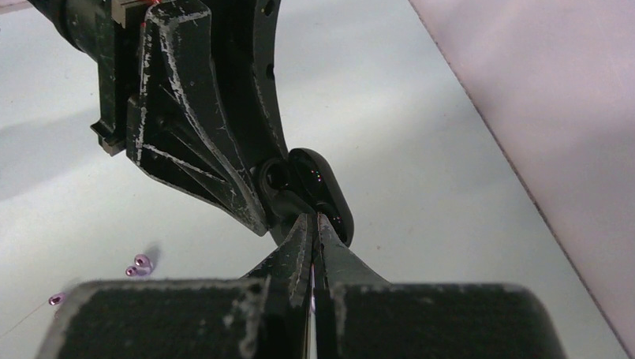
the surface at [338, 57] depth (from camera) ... 53.9 centimetres.
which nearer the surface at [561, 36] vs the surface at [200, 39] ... The surface at [200, 39].
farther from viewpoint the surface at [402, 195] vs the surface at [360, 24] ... The surface at [360, 24].
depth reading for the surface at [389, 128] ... 51.3 centimetres.
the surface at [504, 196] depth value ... 50.4 centimetres.
